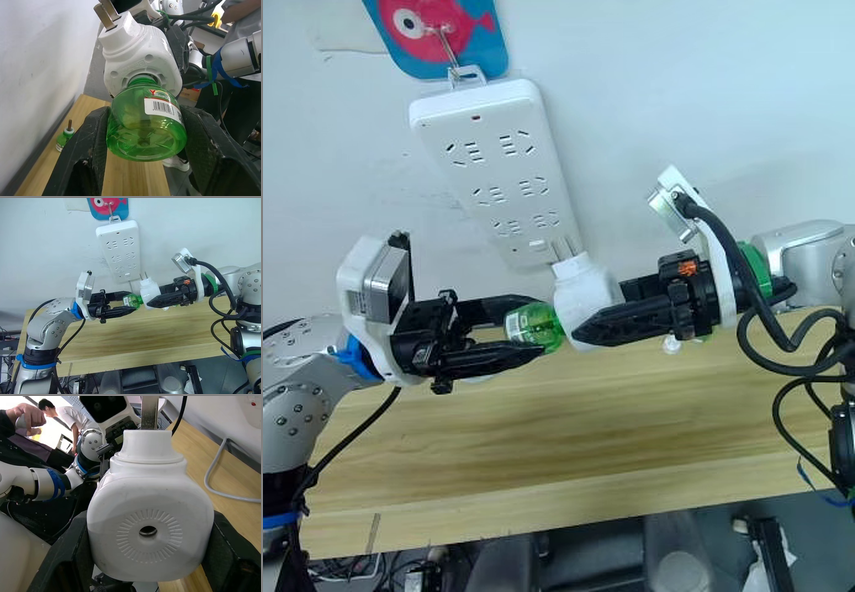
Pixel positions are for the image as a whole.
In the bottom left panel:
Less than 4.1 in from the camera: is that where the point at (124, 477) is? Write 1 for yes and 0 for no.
1
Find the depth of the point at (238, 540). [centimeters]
6.2 cm
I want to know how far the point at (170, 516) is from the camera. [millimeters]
68 mm
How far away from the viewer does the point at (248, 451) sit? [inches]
15.6 in
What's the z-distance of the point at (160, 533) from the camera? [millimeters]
72 mm
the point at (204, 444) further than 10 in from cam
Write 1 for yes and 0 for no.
1
